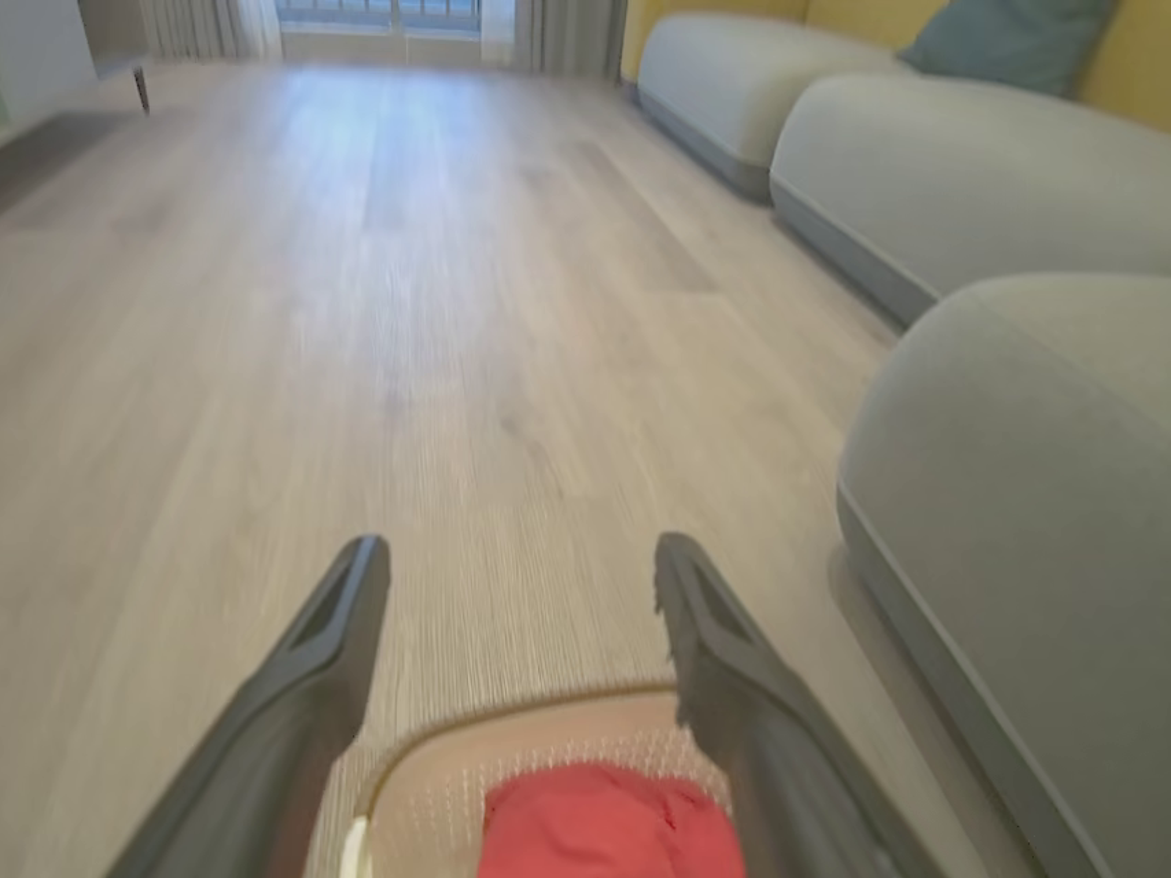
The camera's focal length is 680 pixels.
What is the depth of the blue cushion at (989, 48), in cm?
152.7
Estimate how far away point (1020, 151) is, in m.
0.985
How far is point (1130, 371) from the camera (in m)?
0.428
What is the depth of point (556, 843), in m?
0.434
